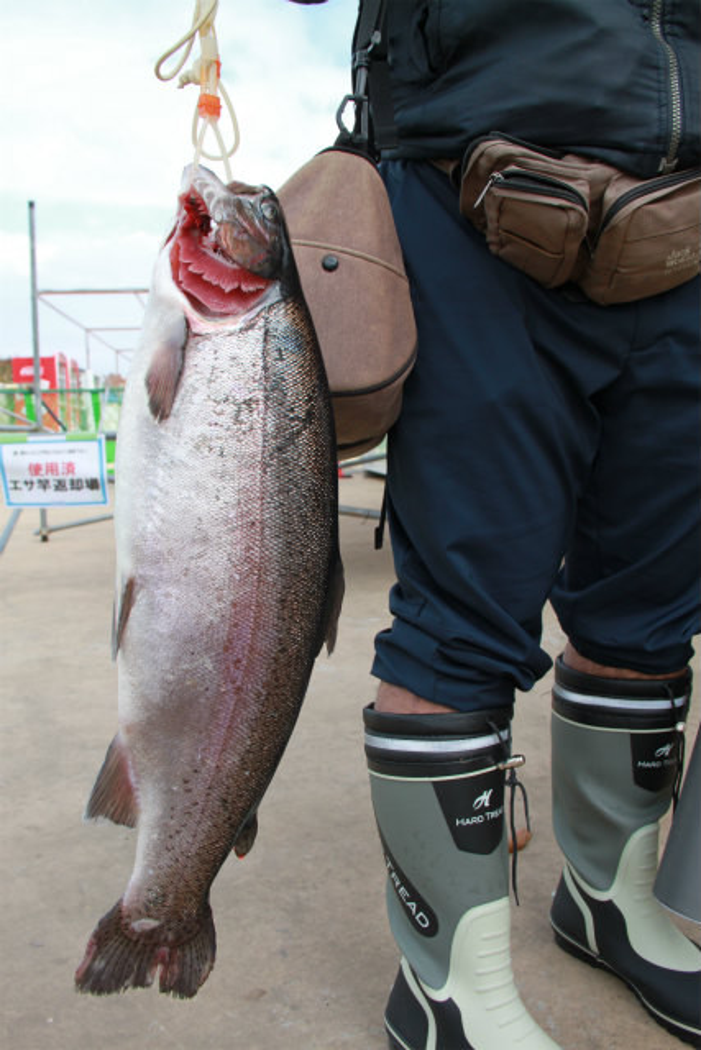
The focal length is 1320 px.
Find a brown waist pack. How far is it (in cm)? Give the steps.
Pixel: (353, 291)
Edges: (330, 150), (376, 442)
Size in the image = √((376 - 330)² + (442 - 150)²) = 296 px
True size ≈ 25.9 cm
Depth = focal length × true size / size in the image = 1320 × 25.9 / 296 = 115.5 cm
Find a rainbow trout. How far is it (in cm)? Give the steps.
Pixel: (214, 575)
Edges: (174, 995), (253, 187)
Size in the image = √((253 - 174)² + (995 - 187)²) = 812 px
True size ≈ 68.4 cm
Depth = focal length × true size / size in the image = 1320 × 68.4 / 812 = 111.2 cm
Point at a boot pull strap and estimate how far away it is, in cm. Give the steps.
Pixel: (524, 796)
Edges: (516, 755), (516, 903)
Size in the image = 903 - 755 = 148 px
True size ≈ 13.6 cm
Depth = focal length × true size / size in the image = 1320 × 13.6 / 148 = 121.3 cm
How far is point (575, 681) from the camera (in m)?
1.370
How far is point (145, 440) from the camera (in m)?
1.106
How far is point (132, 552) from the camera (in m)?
1.101
